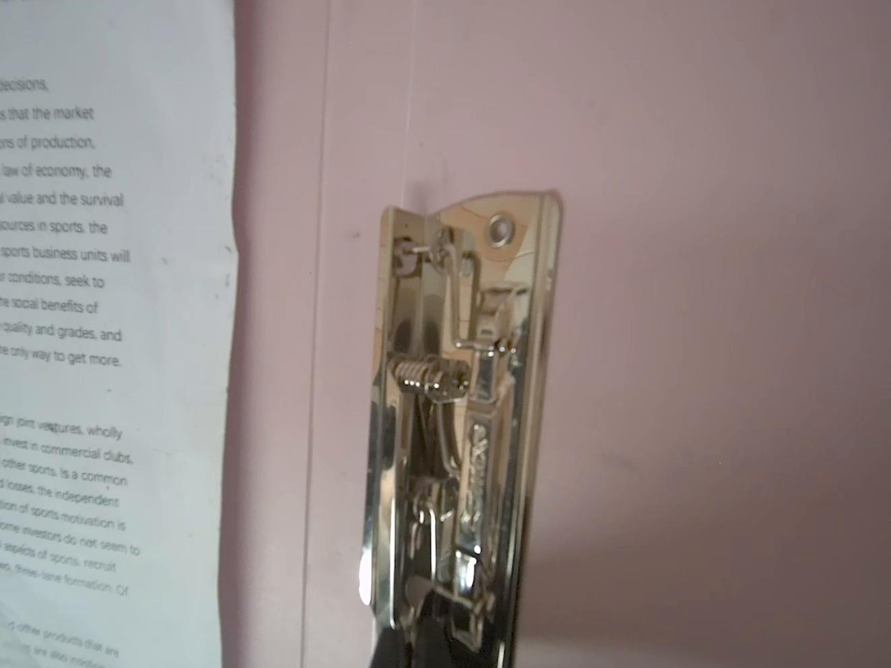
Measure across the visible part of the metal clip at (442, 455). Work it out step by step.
Actual span: about 3.3 cm
Edges: (369, 448), (534, 464)
Span in pixels = sqrt((534 - 369)^2 + (464 - 448)^2) = 166 px
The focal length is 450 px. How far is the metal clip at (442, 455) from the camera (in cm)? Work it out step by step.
Distance = focal length * actual span / span in pixels = 450 * 3.3 / 166 = 8.9 cm
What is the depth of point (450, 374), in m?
0.088
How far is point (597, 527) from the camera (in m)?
0.079
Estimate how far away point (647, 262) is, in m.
0.072
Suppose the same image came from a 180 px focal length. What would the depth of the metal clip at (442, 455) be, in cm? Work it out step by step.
Distance = focal length * actual span / span in pixels = 180 * 3.3 / 166 = 3.6 cm
